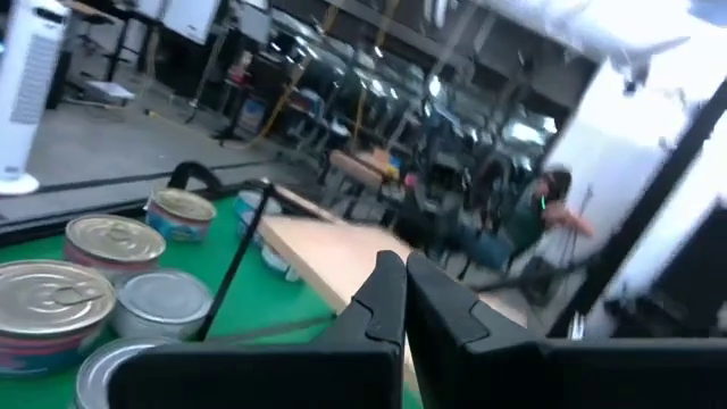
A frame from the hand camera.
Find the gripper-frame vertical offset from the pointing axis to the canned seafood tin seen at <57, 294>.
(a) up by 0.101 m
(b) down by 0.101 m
b
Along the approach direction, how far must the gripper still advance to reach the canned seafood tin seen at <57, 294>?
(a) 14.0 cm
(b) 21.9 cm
a
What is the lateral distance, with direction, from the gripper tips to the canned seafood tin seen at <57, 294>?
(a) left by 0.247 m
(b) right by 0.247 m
a
